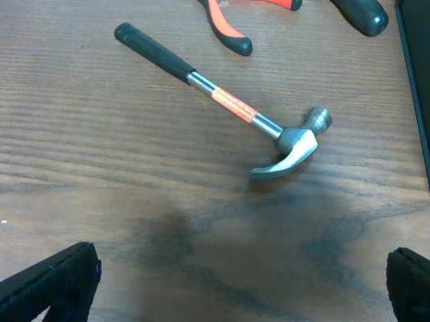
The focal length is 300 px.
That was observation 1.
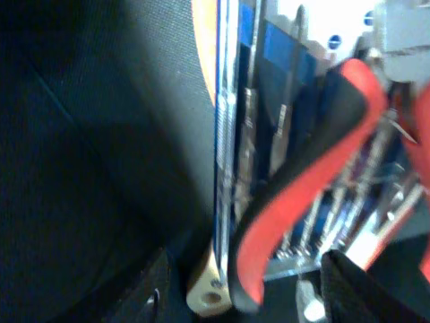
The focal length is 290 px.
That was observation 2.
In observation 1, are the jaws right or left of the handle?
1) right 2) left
1
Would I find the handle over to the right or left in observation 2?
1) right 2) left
1
